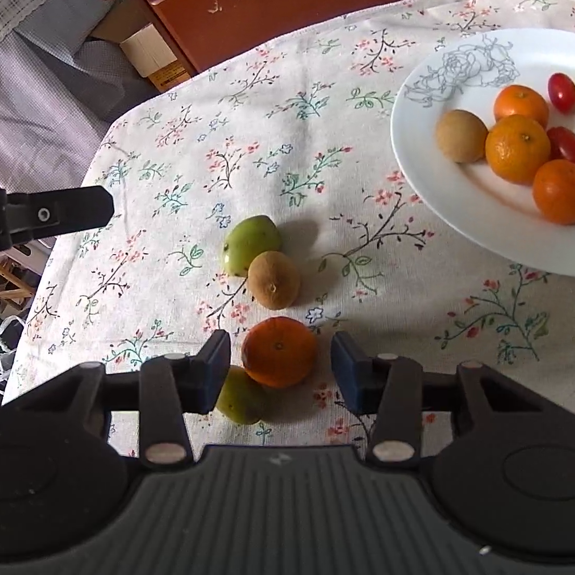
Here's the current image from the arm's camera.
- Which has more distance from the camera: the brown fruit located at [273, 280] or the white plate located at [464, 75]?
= white plate
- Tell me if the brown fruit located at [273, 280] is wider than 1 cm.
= Yes
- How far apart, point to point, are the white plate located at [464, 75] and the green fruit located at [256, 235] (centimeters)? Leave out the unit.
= 17.6
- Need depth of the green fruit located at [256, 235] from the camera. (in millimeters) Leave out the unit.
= 207
